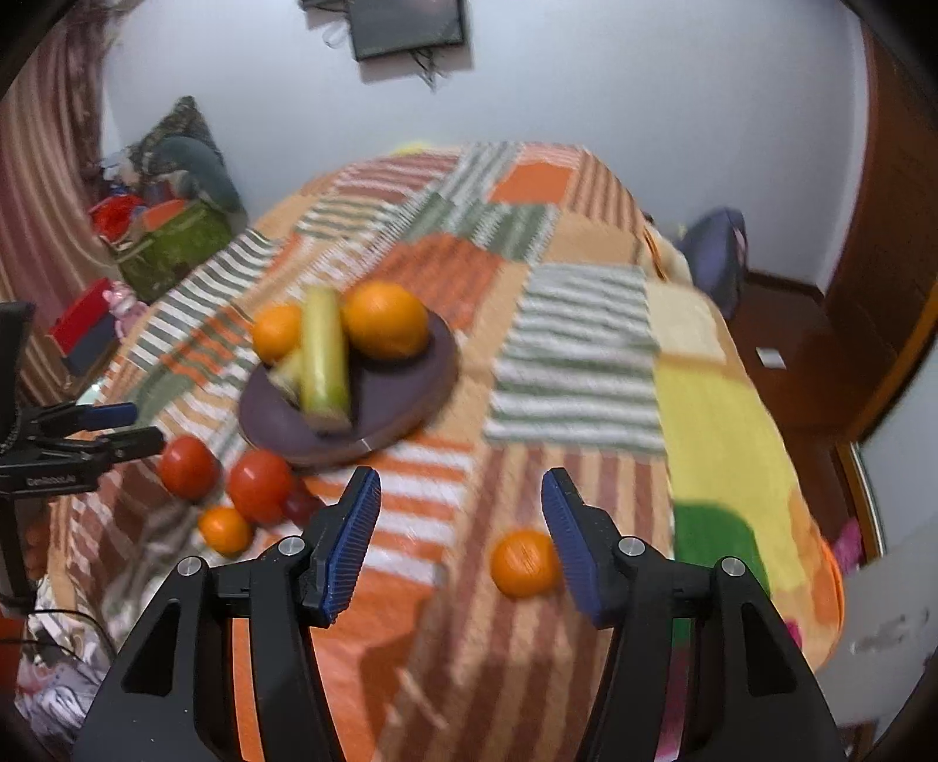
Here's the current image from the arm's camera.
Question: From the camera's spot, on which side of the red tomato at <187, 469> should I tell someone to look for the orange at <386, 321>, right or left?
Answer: Right.

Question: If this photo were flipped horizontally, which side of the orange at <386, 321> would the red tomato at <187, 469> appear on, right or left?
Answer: Right.

